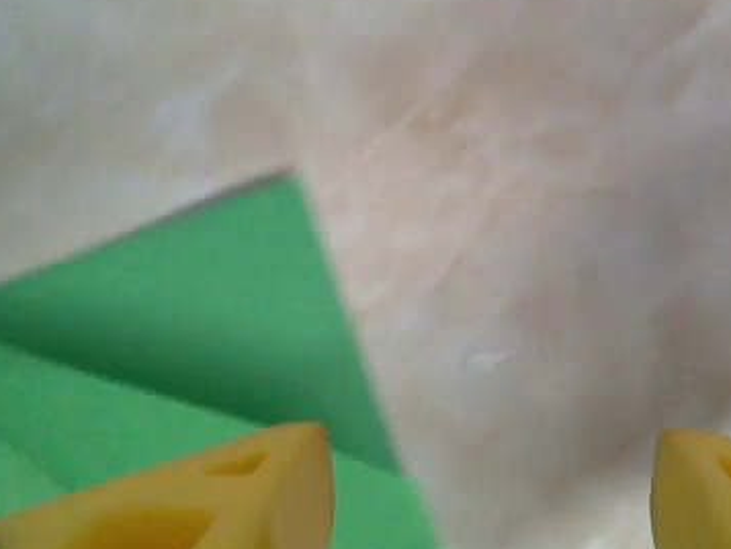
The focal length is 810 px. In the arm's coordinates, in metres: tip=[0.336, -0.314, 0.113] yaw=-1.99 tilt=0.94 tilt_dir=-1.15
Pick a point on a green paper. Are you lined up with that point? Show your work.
Green paper: pixel (209, 308)
Going straight down, the gripper lands at: (163, 403)
Gap right in the picture ≈ 0.009 m
Gap up in the picture ≈ 0.019 m
Picture right, in the arm's axes = (cos(yaw), sin(yaw)) = (cos(-1.99), sin(-1.99)) = (-0.407, -0.913)
Picture up, in the arm's axes = (-sin(yaw), cos(yaw)) = (0.913, -0.407)
Move = gap right × picture right + gap up × picture up = 0.009 × (-0.407, -0.913) + 0.019 × (0.913, -0.407) = (0.014, -0.016) m
Target = tip + move = (0.336, -0.314) + (0.014, -0.016) = (0.350, -0.330) m
Distance to move = √(0.014² + (-0.016)²) = 0.021 m
Lined up (within 0.02 m)? 0.021 ≥ 0.02, so no
